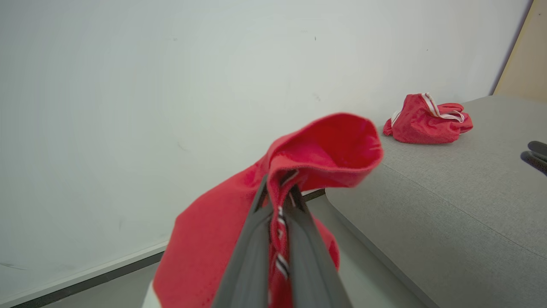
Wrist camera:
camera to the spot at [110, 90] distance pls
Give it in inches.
~16.6 in.
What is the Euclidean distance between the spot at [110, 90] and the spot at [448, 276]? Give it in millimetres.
~802 mm.
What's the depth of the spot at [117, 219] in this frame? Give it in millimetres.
~552 mm.
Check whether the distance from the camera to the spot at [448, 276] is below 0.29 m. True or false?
False.
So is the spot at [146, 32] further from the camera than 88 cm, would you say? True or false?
False.
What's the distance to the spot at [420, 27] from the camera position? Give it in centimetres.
~73.6 cm.
